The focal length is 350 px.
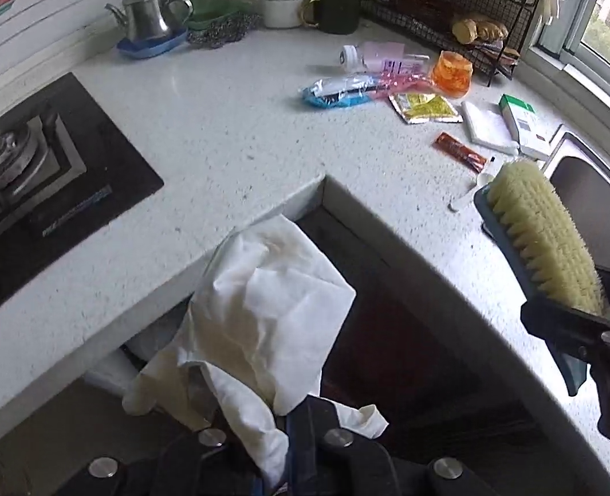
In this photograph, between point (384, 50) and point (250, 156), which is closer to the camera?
point (250, 156)

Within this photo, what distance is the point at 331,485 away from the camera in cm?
6.5

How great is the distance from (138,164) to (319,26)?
1.467ft

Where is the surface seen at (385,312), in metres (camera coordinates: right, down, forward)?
(0.110, 0.086, 0.462)

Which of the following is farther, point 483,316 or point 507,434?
point 507,434

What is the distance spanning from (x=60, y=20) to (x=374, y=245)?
0.674 metres

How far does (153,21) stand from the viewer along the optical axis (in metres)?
0.466

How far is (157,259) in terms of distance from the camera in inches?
11.56

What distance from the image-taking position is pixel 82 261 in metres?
0.285

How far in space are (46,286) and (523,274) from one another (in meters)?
0.373

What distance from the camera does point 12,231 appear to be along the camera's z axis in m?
0.290

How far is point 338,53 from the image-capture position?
1.719 ft

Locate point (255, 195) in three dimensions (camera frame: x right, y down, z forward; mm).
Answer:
(-48, -52, 339)

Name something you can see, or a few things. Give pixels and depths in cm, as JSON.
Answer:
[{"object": "white counter", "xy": [211, 139], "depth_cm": 38.2}, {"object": "crumpled white plastic bag", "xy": [268, 316], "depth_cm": 10.4}]

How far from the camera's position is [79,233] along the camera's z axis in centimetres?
29.8

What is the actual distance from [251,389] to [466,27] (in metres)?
0.647

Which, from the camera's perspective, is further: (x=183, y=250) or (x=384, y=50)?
(x=384, y=50)

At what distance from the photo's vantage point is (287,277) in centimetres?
11.6
